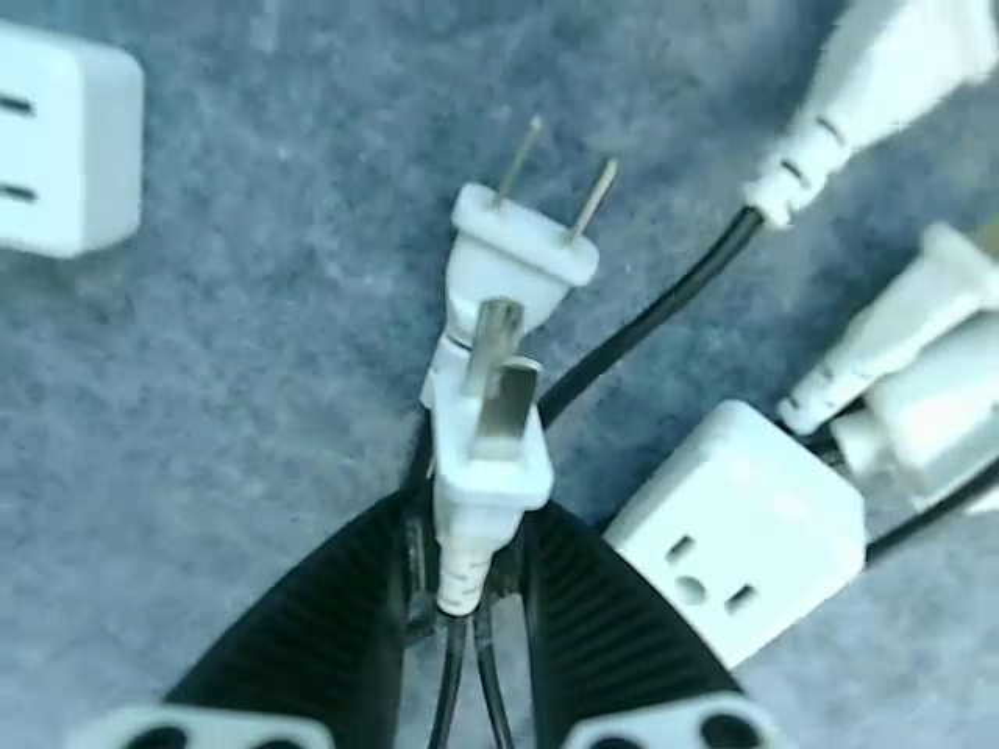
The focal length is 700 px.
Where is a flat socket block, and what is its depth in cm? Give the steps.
Pixel: (63, 141)
Opposite edges: (72, 38), (72, 256)
Size in pixels = 256 - 38 = 218 px
Actual size ~ 3.0 cm
Depth = focal length * actual size / size in pixels = 700 * 3.0 / 218 = 9.6 cm
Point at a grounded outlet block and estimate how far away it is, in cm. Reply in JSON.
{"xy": [734, 532], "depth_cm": 11.3}
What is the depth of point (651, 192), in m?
0.117
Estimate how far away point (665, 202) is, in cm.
11.7
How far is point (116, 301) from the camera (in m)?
0.124
